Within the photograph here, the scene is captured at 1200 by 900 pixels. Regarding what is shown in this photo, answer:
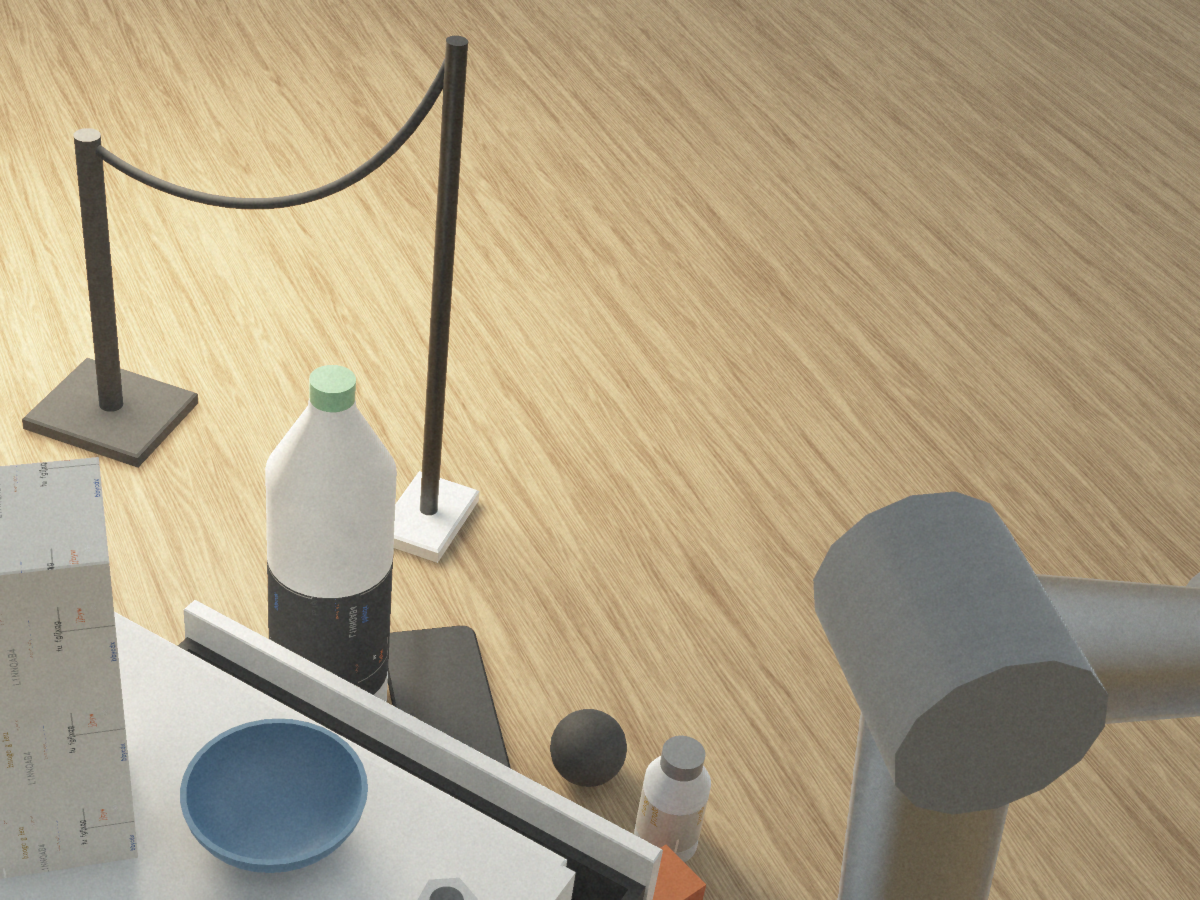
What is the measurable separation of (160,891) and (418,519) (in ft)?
2.175

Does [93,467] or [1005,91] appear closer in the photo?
[93,467]

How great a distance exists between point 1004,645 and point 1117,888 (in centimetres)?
83.4

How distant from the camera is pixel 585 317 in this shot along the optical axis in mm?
1753

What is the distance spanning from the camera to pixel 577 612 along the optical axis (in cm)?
143.1

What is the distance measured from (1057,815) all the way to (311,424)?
25.03 inches

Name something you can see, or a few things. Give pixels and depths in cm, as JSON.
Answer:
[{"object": "phone", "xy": [446, 686], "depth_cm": 134.2}, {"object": "ball", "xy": [588, 747], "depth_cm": 125.6}]

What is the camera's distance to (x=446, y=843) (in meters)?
0.871

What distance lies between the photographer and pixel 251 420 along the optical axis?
61.96 inches

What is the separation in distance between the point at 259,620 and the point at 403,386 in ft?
1.078

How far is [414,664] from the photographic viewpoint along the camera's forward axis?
1.356 meters

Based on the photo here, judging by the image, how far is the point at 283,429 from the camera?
5.148ft

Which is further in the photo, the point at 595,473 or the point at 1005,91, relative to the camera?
the point at 1005,91

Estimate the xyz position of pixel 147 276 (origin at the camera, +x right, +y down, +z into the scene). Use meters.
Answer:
(-0.448, -0.172, 1.726)

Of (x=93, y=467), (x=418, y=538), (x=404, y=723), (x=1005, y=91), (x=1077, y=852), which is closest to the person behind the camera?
(x=93, y=467)

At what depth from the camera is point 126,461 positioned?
1506 millimetres

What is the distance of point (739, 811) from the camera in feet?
4.232

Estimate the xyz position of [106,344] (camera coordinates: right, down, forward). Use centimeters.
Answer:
(-42.2, -9.0, 149.3)
